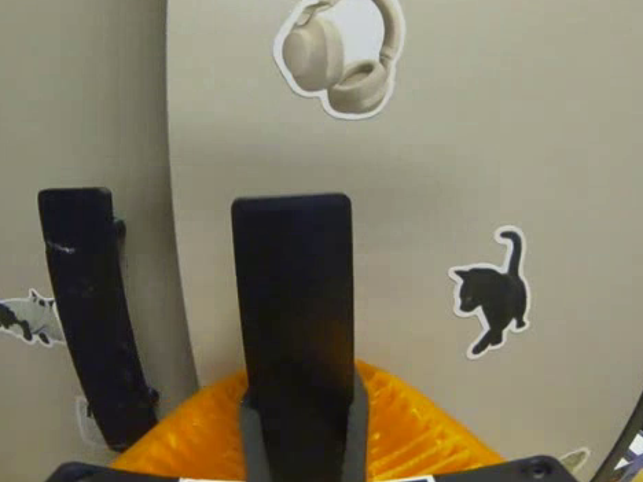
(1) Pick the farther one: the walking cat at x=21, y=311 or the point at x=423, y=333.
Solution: walking cat at x=21, y=311
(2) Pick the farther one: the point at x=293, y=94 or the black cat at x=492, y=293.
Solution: black cat at x=492, y=293
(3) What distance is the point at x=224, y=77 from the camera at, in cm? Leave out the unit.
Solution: 13
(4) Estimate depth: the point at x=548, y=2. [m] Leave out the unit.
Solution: 0.13
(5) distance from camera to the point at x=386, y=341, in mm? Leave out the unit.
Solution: 165
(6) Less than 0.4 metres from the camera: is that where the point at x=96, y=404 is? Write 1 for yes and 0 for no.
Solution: 1
